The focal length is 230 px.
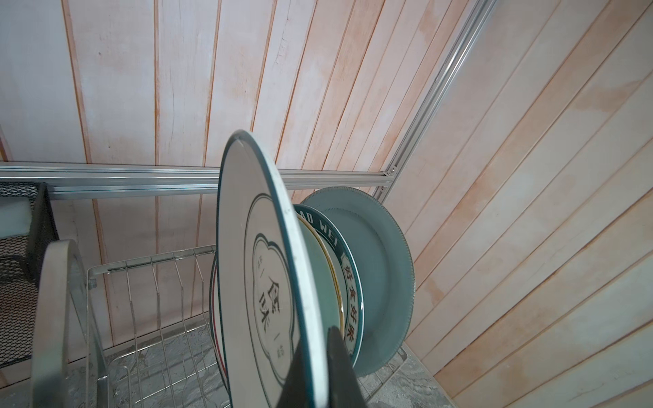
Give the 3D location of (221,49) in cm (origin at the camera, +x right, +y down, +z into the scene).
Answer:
(-13.8, -21.2, 32.2)

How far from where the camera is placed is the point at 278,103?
416mm

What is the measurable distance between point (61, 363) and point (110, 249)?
32.5 cm

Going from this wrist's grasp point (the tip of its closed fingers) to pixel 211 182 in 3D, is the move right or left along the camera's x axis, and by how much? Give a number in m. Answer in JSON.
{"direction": "left", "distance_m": 0.177}

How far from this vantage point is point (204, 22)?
29.5 cm

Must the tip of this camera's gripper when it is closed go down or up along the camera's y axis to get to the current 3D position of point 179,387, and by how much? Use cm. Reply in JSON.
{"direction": "down", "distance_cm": 27.7}

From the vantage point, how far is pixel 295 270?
0.233 feet

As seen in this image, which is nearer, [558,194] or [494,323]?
[558,194]

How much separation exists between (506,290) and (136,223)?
827mm

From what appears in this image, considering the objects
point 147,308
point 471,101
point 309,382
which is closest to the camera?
point 309,382

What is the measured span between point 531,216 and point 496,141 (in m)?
0.186

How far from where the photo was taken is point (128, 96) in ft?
0.952

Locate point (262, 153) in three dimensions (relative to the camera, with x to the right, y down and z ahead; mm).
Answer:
(-25, -23, 99)

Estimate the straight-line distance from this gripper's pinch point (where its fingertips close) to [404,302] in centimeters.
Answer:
17.2

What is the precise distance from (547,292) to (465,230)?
20.8cm

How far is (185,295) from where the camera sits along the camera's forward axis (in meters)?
0.538

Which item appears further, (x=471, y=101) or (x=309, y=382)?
(x=471, y=101)

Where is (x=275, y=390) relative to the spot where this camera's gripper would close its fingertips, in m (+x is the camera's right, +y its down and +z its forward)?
(-0.028, 0.058, 0.054)

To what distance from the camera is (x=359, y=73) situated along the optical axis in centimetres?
48.4

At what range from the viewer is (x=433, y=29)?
52.6cm

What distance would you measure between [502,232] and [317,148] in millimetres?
509

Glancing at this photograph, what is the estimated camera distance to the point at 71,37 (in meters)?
0.239

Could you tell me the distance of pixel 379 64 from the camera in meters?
0.500

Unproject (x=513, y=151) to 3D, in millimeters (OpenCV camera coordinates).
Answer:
(467, -132, 551)

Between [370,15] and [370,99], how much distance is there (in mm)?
152

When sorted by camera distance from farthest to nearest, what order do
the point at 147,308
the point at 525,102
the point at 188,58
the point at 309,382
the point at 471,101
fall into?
the point at 471,101 > the point at 525,102 > the point at 147,308 > the point at 188,58 > the point at 309,382

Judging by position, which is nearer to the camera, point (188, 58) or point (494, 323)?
point (188, 58)
